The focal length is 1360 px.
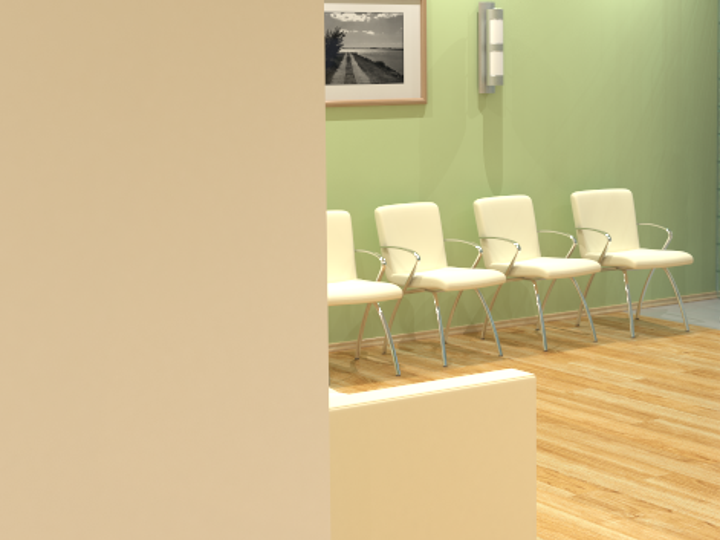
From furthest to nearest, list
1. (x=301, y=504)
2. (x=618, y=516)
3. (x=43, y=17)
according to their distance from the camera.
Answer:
(x=618, y=516) → (x=301, y=504) → (x=43, y=17)

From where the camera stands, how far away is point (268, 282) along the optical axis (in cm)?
313

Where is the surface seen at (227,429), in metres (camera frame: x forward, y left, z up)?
(3.11, 0.30, -0.36)

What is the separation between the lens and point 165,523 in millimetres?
3045

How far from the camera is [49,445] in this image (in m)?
2.86

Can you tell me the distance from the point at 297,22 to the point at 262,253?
54 centimetres

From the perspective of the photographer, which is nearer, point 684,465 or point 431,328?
point 684,465

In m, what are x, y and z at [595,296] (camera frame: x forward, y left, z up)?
(9.53, -1.61, -0.17)

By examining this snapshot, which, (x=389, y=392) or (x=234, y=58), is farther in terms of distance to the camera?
(x=389, y=392)

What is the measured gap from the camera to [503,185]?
8.94 metres

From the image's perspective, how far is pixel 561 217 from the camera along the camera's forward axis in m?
9.27

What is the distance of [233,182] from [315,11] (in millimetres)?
450

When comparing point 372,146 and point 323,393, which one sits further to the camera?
point 372,146

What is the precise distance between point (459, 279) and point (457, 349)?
651 mm

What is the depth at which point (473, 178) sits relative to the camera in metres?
8.79

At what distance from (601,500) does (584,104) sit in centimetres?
439

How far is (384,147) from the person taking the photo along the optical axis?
836cm

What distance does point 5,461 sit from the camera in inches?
110

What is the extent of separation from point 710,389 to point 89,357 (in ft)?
16.6

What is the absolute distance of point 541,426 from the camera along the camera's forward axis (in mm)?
6561

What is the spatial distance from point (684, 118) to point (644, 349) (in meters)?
2.23

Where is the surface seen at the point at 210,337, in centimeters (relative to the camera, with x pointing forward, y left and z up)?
(306, 34, -15)

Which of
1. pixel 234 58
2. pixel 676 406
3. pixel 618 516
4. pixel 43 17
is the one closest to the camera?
pixel 43 17
